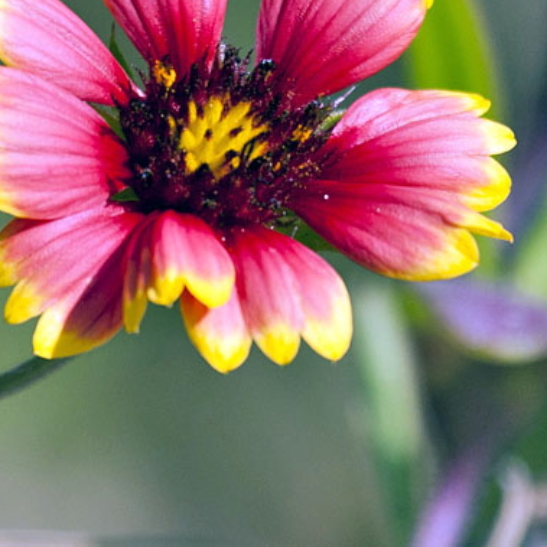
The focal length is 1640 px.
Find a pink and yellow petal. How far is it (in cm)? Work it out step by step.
Location: (410, 184)
Edges: (318, 230), (511, 132)
Span in the image = √((511 − 318)² + (230 − 132)²) = 216 px
Real span ≈ 2.2 cm
Depth = focal length × real span ÷ span in the image = 1640 × 2.2 ÷ 216 = 16.7 cm
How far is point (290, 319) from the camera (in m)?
0.15
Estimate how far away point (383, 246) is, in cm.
16.0
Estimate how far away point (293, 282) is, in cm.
15.8
